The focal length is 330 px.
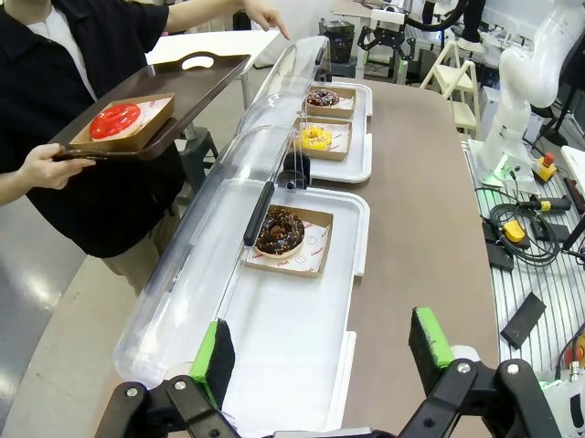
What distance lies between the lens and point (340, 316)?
485 mm

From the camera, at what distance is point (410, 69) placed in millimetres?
2675

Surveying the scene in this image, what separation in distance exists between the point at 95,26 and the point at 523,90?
103.0 cm

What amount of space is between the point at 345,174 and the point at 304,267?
0.23 metres

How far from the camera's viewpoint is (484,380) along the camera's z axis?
0.09 metres

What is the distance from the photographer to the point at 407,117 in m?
0.87

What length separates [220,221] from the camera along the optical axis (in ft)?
1.97

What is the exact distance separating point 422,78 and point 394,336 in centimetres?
279.9

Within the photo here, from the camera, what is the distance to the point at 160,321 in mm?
469

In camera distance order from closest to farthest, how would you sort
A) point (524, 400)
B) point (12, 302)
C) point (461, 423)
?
point (524, 400) < point (461, 423) < point (12, 302)

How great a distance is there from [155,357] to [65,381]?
4.082ft

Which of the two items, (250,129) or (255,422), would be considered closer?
(255,422)

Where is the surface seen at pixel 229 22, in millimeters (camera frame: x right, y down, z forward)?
(-751, -2453, 3488)

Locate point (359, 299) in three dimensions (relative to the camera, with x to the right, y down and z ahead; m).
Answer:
(0.108, 0.122, 0.510)

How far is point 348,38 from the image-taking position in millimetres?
2251

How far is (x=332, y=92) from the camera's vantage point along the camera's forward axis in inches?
34.72

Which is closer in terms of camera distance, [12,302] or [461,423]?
[461,423]

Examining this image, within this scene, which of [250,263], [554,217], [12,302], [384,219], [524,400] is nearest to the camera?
[524,400]

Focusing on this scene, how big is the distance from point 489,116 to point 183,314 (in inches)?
89.91

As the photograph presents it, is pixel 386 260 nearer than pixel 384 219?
Yes

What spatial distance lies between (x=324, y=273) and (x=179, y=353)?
263mm

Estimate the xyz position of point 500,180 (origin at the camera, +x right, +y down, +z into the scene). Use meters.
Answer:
(0.654, -0.134, 0.891)

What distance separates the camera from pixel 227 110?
2.48 m
